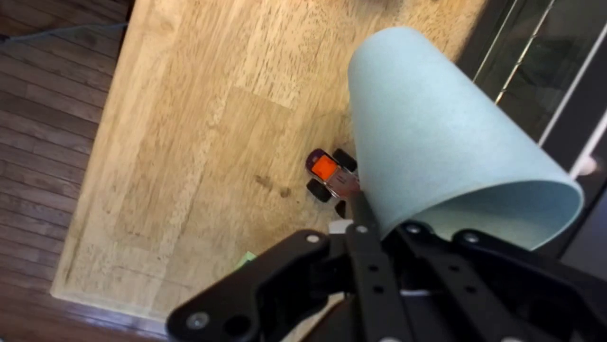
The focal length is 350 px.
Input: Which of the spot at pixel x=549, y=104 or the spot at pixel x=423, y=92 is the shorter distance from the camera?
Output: the spot at pixel x=423, y=92
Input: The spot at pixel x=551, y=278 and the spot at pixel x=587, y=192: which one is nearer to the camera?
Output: the spot at pixel x=551, y=278
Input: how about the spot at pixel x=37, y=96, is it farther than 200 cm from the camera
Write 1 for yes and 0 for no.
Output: 0
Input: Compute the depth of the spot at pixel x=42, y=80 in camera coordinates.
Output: 115.0 cm
